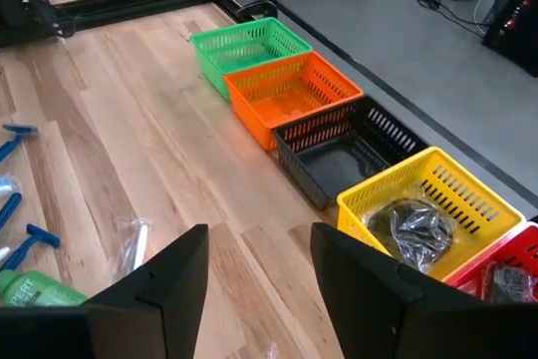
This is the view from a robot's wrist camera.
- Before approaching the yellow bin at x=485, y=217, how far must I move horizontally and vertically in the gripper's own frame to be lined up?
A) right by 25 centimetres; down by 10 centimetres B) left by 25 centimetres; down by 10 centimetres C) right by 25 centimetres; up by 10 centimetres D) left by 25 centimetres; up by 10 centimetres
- A
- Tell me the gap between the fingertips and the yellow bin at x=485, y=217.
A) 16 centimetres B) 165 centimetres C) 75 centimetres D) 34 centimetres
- D
